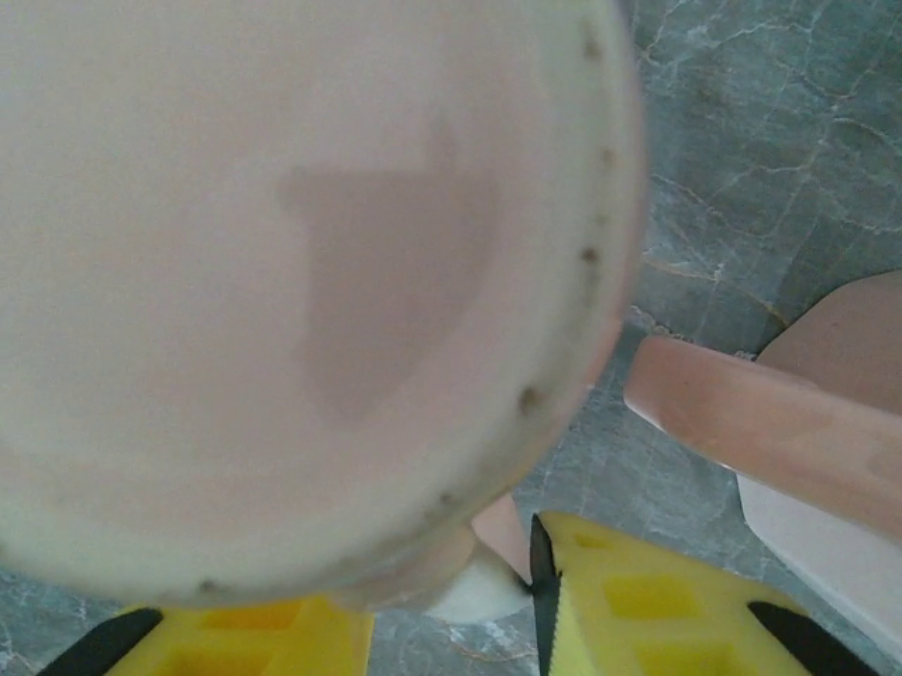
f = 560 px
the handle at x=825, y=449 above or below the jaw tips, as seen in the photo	above
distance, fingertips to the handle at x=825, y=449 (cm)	5.7
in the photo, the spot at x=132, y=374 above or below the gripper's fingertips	above
